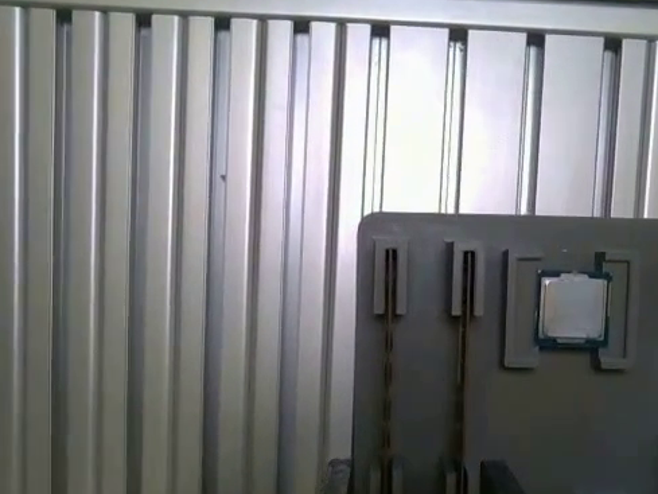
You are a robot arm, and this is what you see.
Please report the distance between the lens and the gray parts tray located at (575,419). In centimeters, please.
27.0 cm
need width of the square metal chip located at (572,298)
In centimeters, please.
3.3 cm
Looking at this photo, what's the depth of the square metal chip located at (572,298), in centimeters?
25.5 cm
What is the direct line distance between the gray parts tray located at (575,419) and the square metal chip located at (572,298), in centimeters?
6.3 cm
